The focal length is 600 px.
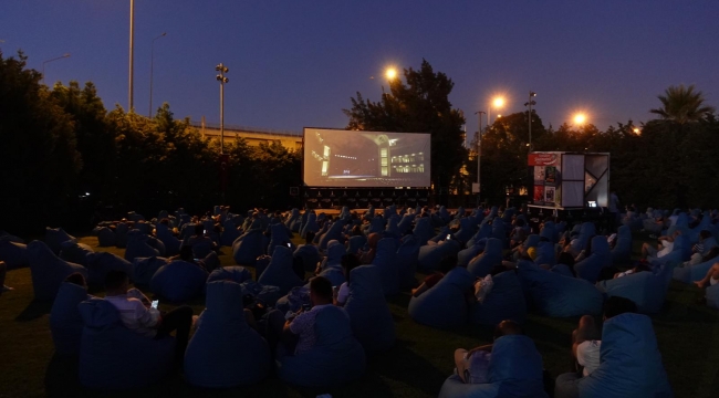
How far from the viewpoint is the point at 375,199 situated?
34.4m

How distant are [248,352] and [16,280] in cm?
779

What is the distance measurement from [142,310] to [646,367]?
171 inches

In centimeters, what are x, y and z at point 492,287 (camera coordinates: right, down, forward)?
(178, 119, 807)

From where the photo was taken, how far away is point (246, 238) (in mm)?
13703

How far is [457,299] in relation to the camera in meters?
7.91

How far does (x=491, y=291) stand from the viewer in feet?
26.5

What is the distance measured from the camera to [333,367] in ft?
18.7

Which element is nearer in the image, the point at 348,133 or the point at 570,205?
the point at 570,205

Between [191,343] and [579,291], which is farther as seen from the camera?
[579,291]

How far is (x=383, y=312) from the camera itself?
6805mm

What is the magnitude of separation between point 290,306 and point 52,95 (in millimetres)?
21097

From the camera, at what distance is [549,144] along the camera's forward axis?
47125 millimetres

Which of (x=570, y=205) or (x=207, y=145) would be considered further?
(x=207, y=145)

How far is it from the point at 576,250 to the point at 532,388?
29.3 ft

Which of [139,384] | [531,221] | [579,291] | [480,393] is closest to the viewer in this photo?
[480,393]

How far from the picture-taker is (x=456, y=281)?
8.00 meters

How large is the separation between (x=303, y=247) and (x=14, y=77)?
1443 centimetres

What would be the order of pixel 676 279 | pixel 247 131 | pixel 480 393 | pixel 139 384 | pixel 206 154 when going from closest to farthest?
1. pixel 480 393
2. pixel 139 384
3. pixel 676 279
4. pixel 206 154
5. pixel 247 131

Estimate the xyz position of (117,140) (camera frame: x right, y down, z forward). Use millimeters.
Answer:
(-10633, -2555, 26562)

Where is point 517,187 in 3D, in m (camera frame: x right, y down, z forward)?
(11.18, -0.82, 42.81)

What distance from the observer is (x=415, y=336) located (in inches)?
297

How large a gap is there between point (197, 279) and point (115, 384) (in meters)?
3.94
